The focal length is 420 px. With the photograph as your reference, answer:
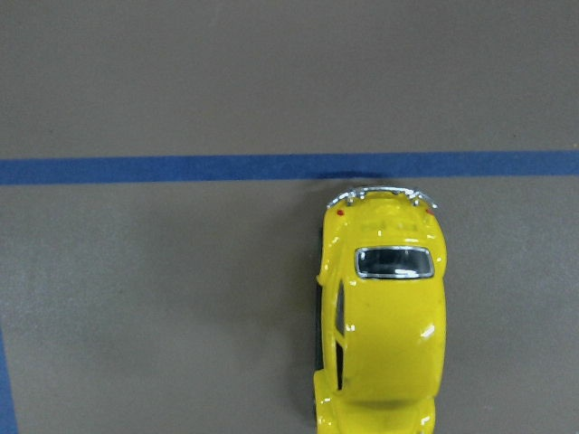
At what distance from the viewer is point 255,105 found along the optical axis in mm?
161

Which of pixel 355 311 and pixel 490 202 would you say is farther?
pixel 490 202

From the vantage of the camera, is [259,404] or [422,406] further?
[259,404]

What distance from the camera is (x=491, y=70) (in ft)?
0.53

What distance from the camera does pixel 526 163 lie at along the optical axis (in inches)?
6.63

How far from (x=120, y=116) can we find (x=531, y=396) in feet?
0.70

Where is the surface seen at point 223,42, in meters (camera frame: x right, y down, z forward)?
(-0.025, -0.065, 0.157)

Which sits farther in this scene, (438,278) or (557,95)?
(557,95)

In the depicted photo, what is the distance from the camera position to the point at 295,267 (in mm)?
173

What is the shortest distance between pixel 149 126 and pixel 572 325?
0.20m

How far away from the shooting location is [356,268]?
0.461 feet

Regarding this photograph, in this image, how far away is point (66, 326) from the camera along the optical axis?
0.575 feet

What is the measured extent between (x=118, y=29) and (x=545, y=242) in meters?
0.19

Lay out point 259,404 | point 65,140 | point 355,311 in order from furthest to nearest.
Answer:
point 259,404, point 65,140, point 355,311

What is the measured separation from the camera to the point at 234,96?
0.16 meters

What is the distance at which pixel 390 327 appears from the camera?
0.451 feet

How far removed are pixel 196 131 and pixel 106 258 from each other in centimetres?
6.4

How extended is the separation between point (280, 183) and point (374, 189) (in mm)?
38

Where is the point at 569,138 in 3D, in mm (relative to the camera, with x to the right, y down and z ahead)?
(112, -31, 167)

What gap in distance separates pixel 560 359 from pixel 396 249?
0.11m

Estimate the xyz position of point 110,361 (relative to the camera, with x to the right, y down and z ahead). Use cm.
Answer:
(-7.7, 6.2, 17.8)

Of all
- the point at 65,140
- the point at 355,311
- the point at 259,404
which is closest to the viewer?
the point at 355,311

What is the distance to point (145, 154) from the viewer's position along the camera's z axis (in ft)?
0.54
